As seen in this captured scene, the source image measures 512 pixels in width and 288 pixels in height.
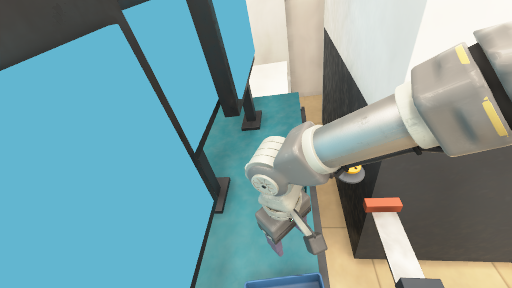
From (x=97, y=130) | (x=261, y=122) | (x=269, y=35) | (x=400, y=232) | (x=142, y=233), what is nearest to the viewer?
(x=97, y=130)

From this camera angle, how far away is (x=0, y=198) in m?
0.139

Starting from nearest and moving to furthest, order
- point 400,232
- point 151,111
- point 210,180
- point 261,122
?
point 151,111, point 400,232, point 210,180, point 261,122

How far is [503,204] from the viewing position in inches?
32.93

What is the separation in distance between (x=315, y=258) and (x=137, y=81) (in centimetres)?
62.8

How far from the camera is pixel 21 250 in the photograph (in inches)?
5.82

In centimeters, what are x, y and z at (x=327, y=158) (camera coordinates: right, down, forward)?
(7.5, 1.5, 22.5)

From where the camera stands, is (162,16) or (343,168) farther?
(162,16)

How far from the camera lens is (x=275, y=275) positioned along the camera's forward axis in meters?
0.606

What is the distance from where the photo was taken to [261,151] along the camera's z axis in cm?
29.6

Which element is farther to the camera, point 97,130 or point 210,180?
point 210,180

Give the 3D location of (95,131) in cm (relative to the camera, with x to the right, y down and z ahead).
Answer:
(-15.7, -1.2, 20.9)

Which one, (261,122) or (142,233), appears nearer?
(142,233)

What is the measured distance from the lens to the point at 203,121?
0.693 metres

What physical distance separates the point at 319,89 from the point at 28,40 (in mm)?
2800

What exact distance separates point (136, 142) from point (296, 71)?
2571mm

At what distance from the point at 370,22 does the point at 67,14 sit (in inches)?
33.48

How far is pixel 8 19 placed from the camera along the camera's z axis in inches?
6.38

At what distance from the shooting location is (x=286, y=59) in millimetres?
2430

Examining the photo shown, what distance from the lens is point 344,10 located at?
107.4 cm

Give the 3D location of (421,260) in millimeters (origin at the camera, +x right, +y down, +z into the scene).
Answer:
(948, 667, 1225)

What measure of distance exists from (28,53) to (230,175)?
0.784 meters

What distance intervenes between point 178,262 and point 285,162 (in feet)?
0.772
